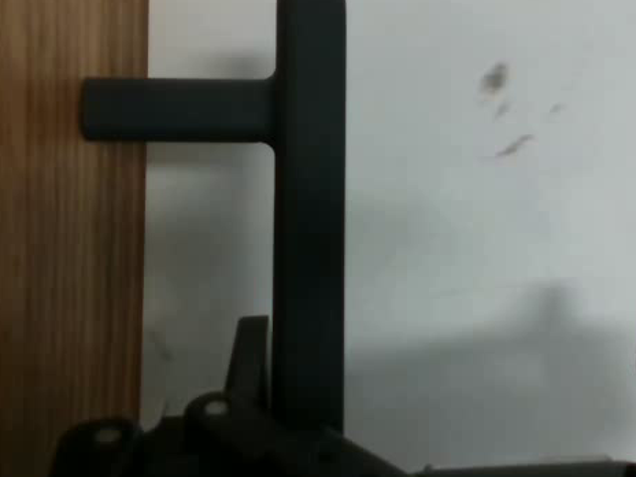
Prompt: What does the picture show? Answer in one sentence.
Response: It shows a close-up of a black bar handle with a side arm, in front of a pale surface and a strip of brown wood grain, with dark gripper parts at the bottom.

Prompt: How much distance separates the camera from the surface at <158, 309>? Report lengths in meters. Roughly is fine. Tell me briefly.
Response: The surface at <158, 309> sits about 0.23 m away.

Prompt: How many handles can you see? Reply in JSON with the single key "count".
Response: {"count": 1}

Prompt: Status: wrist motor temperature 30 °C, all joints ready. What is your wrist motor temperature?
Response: 30 °C

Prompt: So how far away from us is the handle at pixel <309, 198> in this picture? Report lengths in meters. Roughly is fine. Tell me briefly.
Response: The depth is 0.15 m.

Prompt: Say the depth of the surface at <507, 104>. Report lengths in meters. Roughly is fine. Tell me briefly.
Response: 0.23 m, roughly.

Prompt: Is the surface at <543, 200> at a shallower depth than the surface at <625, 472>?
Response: nope

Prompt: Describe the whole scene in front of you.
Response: A matte black bar runs from the top of the view down towards the dark gripper parts at the bottom, with a short black arm branching off to the left. A strip of brown wood grain fills the left edge, and the rest of the background is a pale surface with soft shadows. A few small dark marks show on the pale surface at the upper right.

